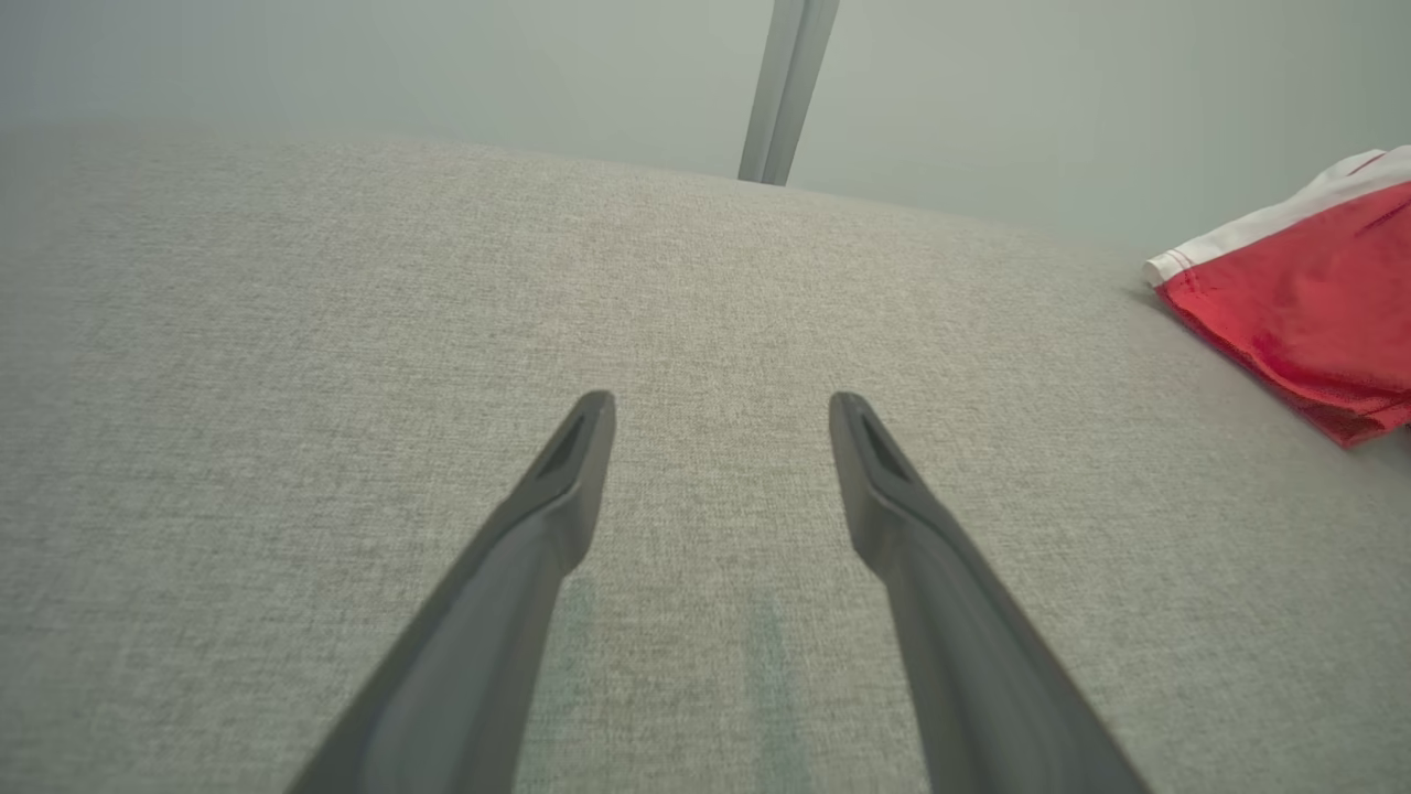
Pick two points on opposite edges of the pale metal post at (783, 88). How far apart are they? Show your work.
True size ≈ 6.7 cm
Edge pixels: (757, 83), (811, 94)
Size in pixels = √((811 − 757)² + (94 − 83)²) = 55 px
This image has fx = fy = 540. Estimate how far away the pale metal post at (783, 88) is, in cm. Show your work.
Distance from the camera = focal length × true size / size in pixels = 540 × 6.7 / 55 = 65.8 cm
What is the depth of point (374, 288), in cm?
19.7
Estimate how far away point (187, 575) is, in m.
0.116
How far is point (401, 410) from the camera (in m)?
0.159
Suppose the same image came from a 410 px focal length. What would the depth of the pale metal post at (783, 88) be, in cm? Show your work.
Distance from the camera = focal length × true size / size in pixels = 410 × 6.7 / 55 = 49.9 cm
